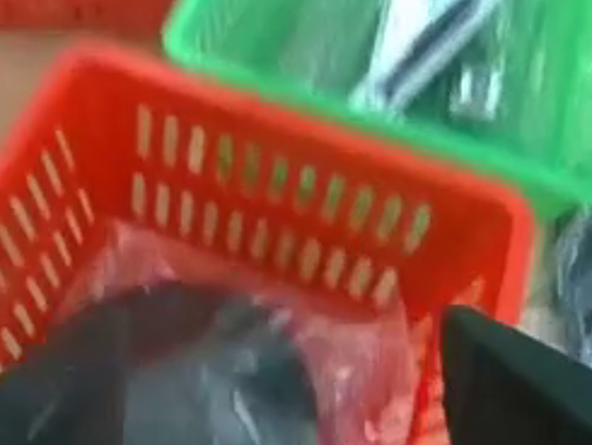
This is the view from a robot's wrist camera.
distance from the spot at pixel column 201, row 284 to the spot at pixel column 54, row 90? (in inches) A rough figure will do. 2
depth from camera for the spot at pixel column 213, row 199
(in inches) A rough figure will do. 8
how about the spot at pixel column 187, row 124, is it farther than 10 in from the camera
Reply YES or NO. NO
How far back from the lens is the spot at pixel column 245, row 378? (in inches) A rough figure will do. 7
